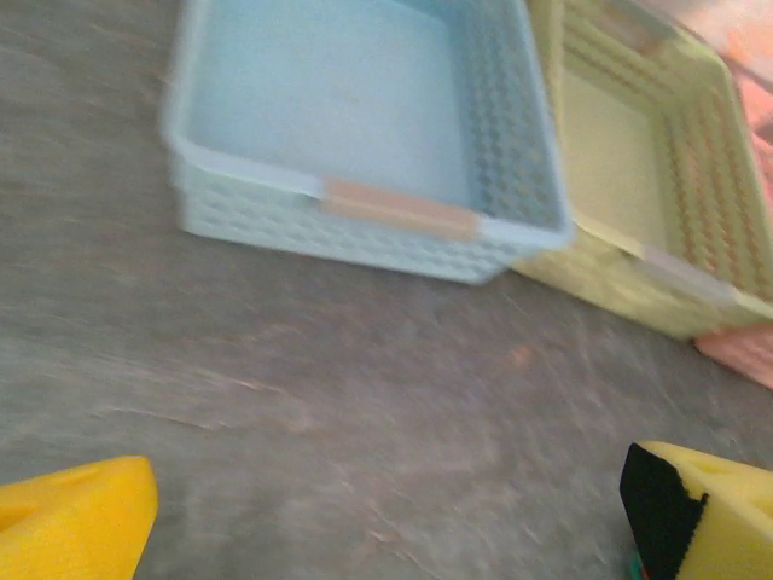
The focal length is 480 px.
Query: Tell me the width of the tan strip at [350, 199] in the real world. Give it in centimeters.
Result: The width of the tan strip at [350, 199] is 1.5 cm.
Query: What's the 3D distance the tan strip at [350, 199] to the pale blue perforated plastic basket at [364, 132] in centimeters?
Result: The straight-line distance between the tan strip at [350, 199] and the pale blue perforated plastic basket at [364, 132] is 15.2 cm.
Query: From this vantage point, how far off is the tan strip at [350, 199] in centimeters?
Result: Along the camera's viewing axis, the tan strip at [350, 199] is 20.7 cm out.
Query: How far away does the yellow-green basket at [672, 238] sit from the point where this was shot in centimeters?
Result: The distance from the camera to the yellow-green basket at [672, 238] is 43.3 cm.
